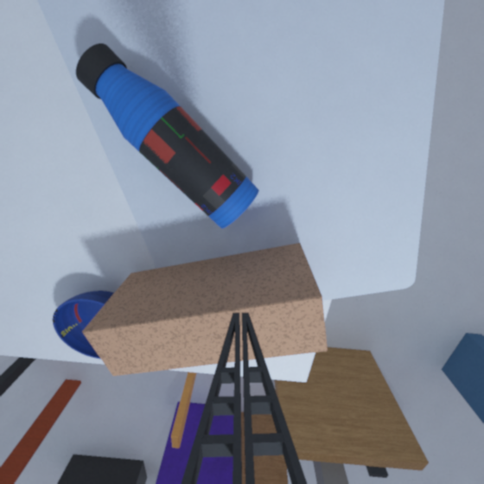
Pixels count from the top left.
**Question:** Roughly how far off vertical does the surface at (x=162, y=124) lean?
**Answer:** Around 66 degrees.

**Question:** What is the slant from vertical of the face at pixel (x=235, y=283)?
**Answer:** Around 0 degrees.

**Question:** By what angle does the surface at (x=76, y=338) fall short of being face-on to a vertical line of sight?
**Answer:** Around 75 degrees.

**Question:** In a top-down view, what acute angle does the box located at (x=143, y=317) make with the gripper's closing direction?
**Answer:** Around 12 degrees.

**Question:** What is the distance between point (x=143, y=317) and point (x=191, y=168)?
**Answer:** Around 0.12 m.

